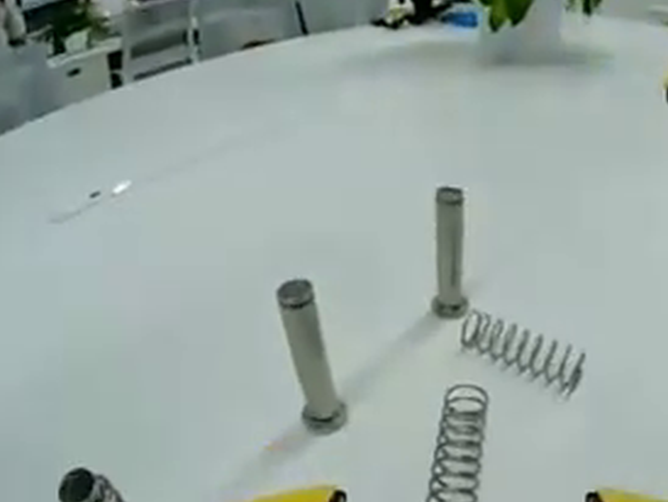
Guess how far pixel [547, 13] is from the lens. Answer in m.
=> 0.683
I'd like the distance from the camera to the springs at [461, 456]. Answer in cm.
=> 16.0
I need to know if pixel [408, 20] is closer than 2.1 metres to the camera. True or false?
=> True
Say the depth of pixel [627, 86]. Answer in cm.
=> 58.5
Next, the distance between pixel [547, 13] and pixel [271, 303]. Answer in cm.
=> 67.4
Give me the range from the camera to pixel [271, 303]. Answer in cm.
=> 25.6
